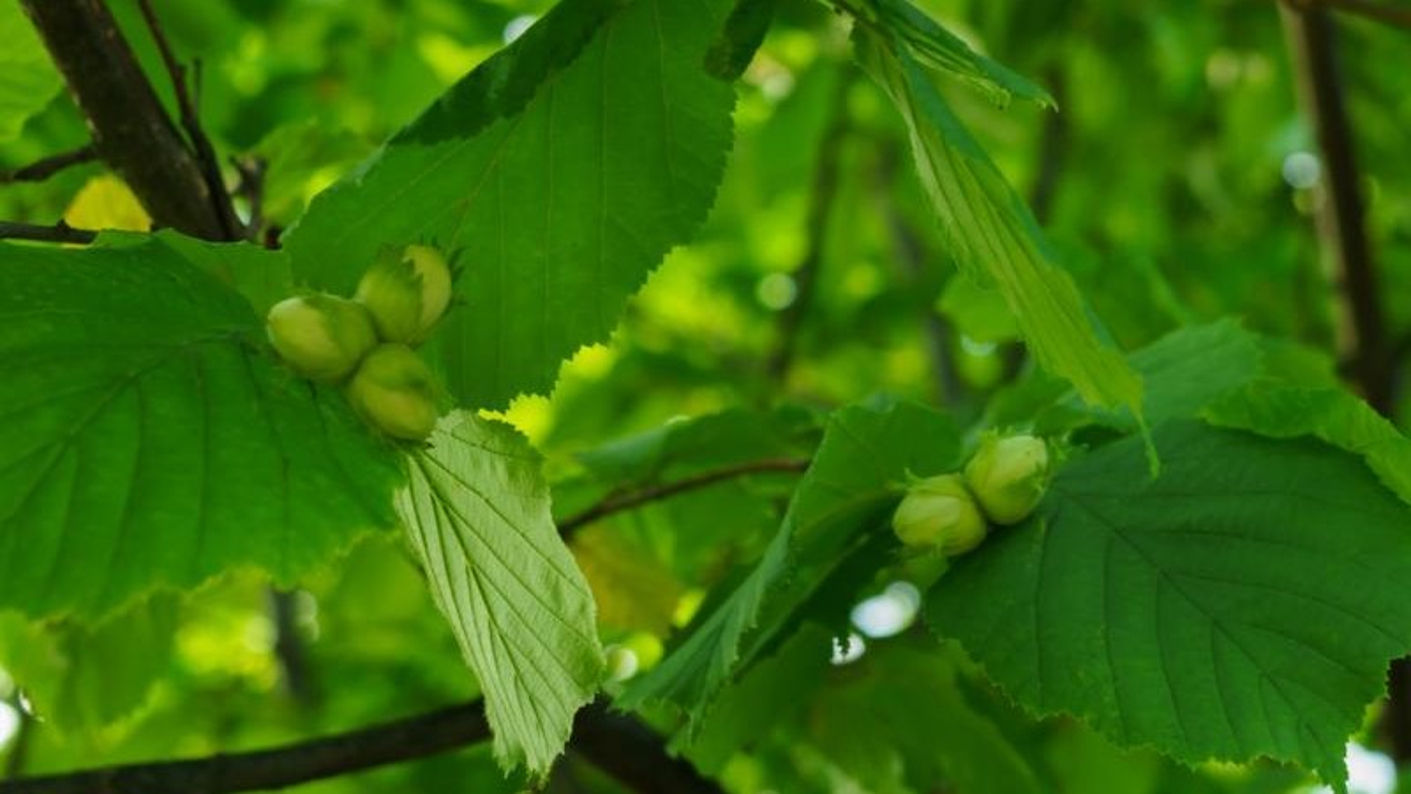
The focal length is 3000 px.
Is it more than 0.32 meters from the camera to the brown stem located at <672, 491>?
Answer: Yes
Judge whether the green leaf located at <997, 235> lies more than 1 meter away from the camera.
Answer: No
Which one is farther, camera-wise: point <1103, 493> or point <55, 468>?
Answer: Point <1103, 493>
